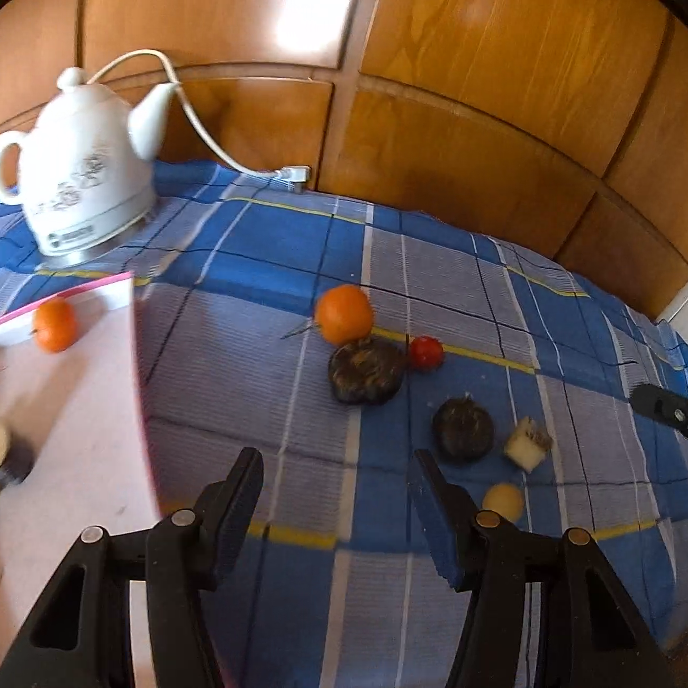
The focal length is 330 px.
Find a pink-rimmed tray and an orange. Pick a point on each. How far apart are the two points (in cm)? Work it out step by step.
Pink-rimmed tray: at (73, 402), depth ≈ 15.9 cm
Orange: at (343, 316), depth ≈ 20.3 cm
Gap in the image plane ≈ 18.2 cm
Depth gap = 20.3 − 15.9 = 4.4 cm
Total distance = √(gap in the image plane² + depth gap²) = √(18.2² + 4.4²) = 18.7 cm
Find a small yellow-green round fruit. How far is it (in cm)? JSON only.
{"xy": [502, 498], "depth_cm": 16.6}
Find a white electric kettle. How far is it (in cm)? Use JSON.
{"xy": [105, 189], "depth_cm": 20.1}
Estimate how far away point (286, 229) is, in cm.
29.5
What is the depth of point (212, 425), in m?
0.176
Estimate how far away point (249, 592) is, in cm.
12.9
